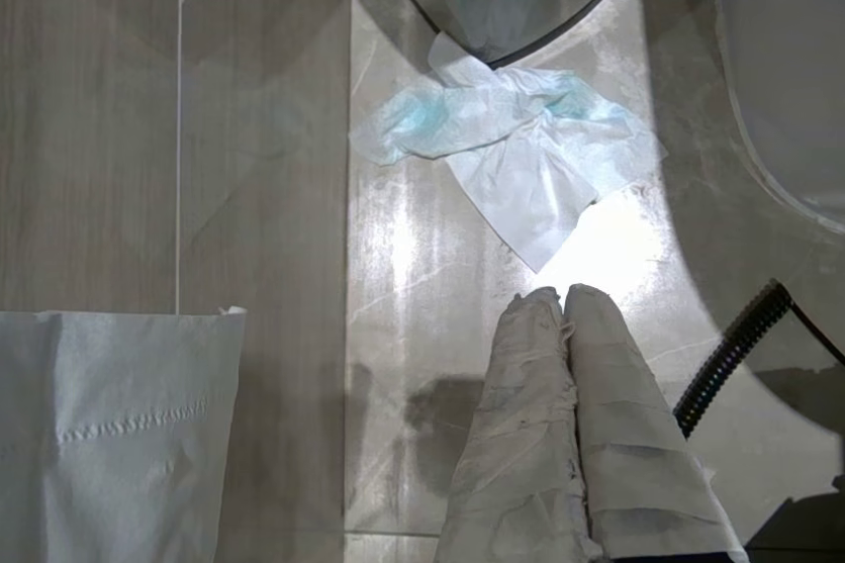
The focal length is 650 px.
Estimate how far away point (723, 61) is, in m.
0.588
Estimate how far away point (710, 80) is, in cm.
58.9
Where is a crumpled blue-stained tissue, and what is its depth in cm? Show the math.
Location: (518, 142)
Opposite edges: (469, 199), (554, 71)
Size in pixels = sqrt((554 - 469)^2 + (199 - 71)^2) = 154 px
True size: about 13.9 cm
Distance from the camera = focal length * true size / size in pixels = 650 * 13.9 / 154 = 58.7 cm
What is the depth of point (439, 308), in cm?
60.5
